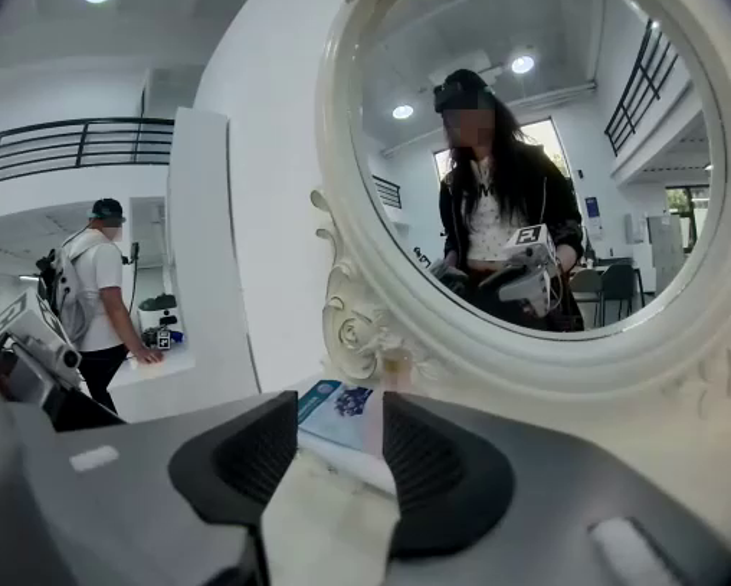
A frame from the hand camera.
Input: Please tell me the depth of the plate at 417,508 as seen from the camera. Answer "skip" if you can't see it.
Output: skip
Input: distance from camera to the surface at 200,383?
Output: Approximately 69.5 cm.
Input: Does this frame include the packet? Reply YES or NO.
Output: YES.
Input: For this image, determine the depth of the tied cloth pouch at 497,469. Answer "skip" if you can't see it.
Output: skip
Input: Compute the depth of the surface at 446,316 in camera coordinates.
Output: Approximately 22.1 cm.
